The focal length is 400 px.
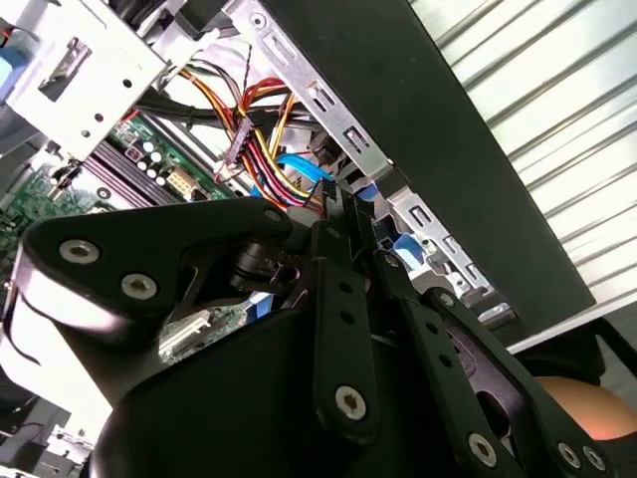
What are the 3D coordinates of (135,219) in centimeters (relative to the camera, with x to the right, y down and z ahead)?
(-3.8, -0.4, 8.3)

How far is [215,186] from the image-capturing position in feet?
1.138

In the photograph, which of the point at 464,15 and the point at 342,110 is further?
the point at 464,15

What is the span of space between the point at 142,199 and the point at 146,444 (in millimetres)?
325

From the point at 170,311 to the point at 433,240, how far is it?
0.509ft

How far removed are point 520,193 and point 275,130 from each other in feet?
0.500

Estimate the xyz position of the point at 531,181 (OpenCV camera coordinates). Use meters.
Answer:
(0.199, -0.051, 0.362)

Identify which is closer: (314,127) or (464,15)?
(314,127)

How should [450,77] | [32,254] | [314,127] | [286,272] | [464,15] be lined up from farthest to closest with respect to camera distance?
[464,15], [314,127], [450,77], [286,272], [32,254]

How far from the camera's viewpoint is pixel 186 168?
0.334 metres

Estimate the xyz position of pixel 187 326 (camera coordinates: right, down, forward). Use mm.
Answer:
(-143, 99, 435)

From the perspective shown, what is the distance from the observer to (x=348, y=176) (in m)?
0.263

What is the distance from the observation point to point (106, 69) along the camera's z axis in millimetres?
148

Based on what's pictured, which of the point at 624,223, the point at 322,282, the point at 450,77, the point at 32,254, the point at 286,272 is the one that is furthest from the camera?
the point at 624,223

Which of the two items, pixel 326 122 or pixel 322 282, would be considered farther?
pixel 326 122

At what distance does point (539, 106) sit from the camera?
1.052ft

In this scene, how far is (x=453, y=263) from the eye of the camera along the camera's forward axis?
0.695ft

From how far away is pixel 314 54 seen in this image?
13.5 centimetres

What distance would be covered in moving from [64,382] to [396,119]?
130 mm

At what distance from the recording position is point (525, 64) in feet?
0.989

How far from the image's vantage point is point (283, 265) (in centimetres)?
11.2
